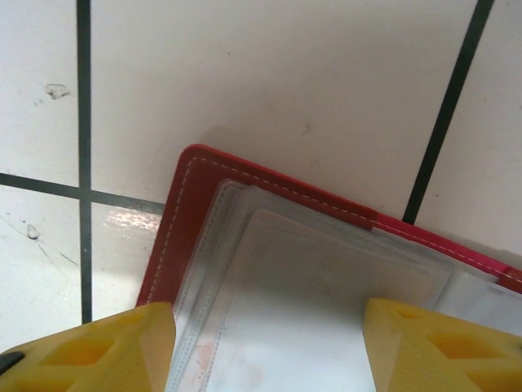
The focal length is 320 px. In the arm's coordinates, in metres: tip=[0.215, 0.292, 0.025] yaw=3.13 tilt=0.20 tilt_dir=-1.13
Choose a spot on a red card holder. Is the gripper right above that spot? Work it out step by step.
Red card holder: pixel (205, 167)
Where the gripper would land: (268, 309)
Offset right in the image ≈ -0.018 m
Offset up in the image ≈ 0.042 m
Image right, in the arm's axes = (cos(yaw), sin(yaw)) = (cos(3.13), sin(3.13)) = (-1.000, 0.012)
Image up, in the arm's axes = (-sin(yaw), cos(yaw)) = (-0.012, -1.000)
Move = offset right × image right + offset up × image up = -0.018 × (-1.000, 0.012) + 0.042 × (-0.012, -1.000) = (0.017, -0.042) m
Goal = tip + move = (0.215, 0.292) + (0.017, -0.042) = (0.232, 0.250) m
Distance to move = √(0.017² + (-0.042)²) = 0.045 m
Lined up (within 0.02 m)? 0.045 ≥ 0.02, so no
